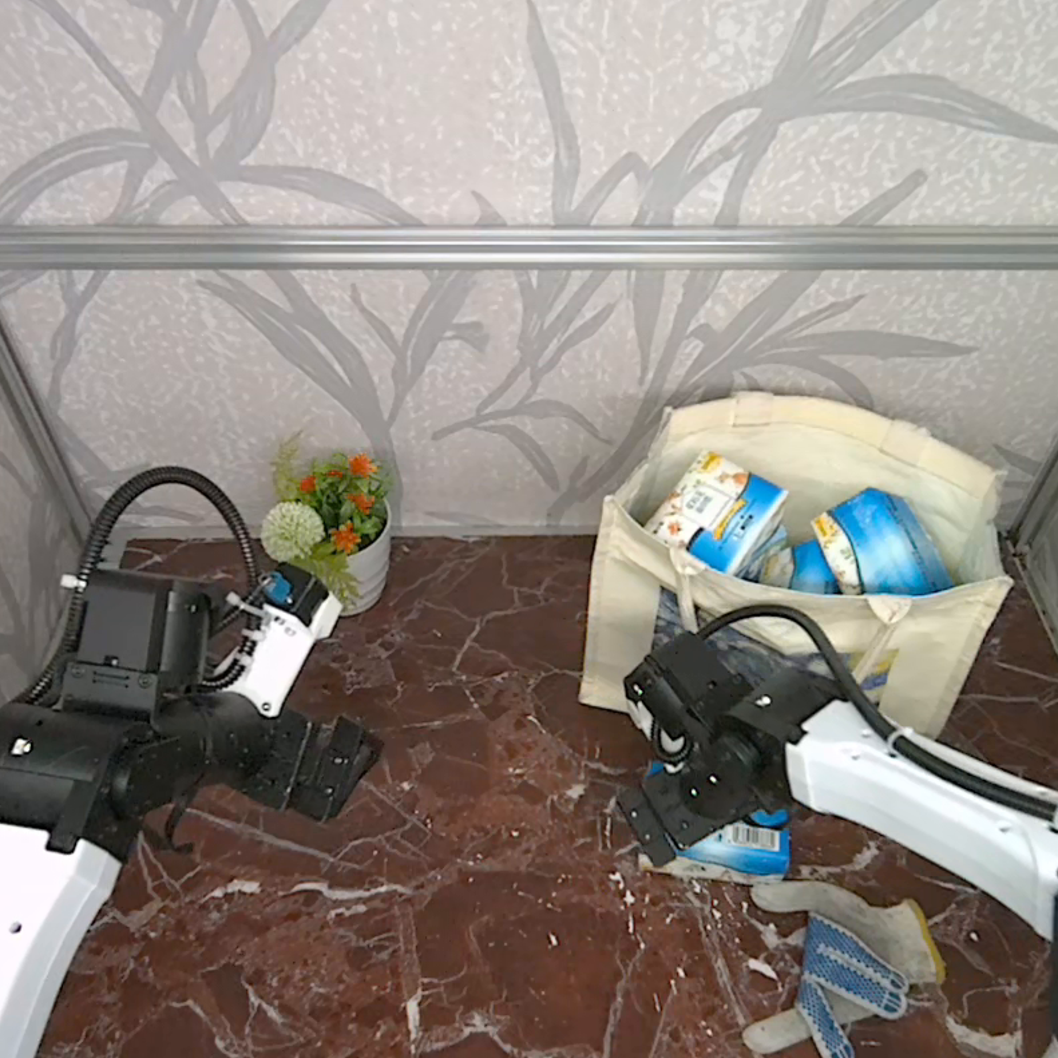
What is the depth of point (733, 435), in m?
0.98
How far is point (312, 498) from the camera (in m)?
1.06
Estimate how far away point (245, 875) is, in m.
0.95
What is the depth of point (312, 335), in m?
1.06
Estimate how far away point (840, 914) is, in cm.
91.0
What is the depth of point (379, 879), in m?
0.94
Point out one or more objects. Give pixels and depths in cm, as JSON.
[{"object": "artificial green flower plant", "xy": [324, 515], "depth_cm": 105.5}, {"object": "beige blue striped glove", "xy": [871, 957], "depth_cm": 87.1}]
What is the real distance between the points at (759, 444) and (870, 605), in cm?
26.2
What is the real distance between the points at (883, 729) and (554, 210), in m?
0.62
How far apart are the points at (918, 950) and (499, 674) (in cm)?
49.7
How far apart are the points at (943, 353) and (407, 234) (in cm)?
59.7
